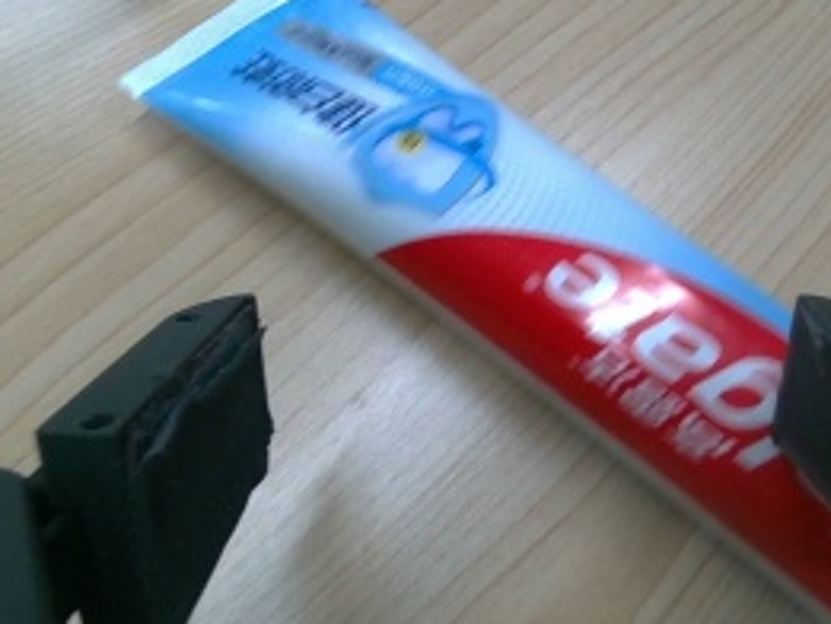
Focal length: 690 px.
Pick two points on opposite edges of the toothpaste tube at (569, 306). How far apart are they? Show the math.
Real size ~ 3.8 cm
Opposite edges: (521, 371), (641, 210)
Size in the image = sqrt((641 - 521)**2 + (371 - 210)**2) = 201 px
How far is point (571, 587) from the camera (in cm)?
12.8
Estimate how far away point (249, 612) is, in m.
0.125
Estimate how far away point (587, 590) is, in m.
0.128
